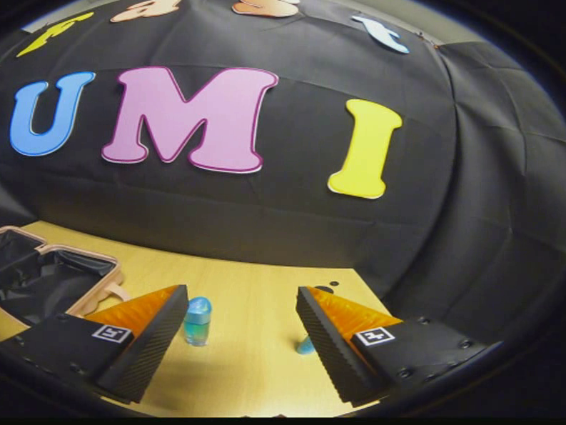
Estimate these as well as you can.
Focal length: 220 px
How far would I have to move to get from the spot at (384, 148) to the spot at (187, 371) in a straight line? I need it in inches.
Approx. 25.6 inches

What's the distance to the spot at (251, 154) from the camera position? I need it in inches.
Approx. 16.9 inches

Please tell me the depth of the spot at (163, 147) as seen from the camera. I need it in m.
Approx. 0.383 meters

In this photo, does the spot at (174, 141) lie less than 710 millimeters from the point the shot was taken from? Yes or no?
Yes

